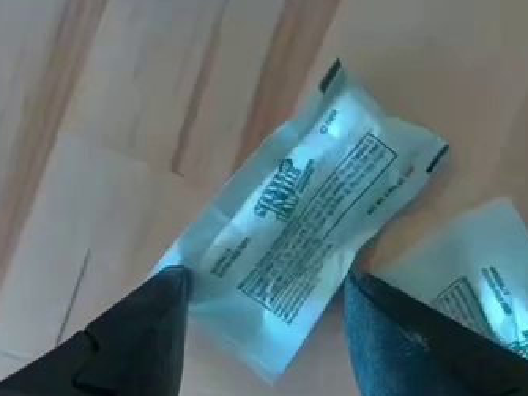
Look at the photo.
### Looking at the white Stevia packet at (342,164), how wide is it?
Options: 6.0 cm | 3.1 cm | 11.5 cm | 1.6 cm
3.1 cm

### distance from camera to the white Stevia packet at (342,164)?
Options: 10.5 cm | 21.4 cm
10.5 cm

